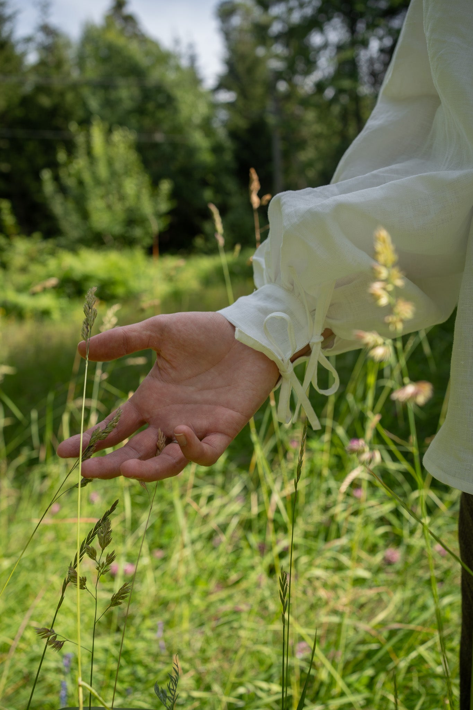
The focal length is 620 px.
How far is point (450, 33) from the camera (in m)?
0.604
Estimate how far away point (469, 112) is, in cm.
59.0
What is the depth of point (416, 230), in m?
0.607
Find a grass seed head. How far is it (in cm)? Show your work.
Location: (88, 313)
Edge pixels: (85, 339), (93, 286)
Size in pixels = sqrt((93 - 85)**2 + (339 - 286)**2) = 54 px
True size ~ 4.5 cm
Depth = focal length * true size / size in pixels = 620 * 4.5 / 54 = 51.7 cm
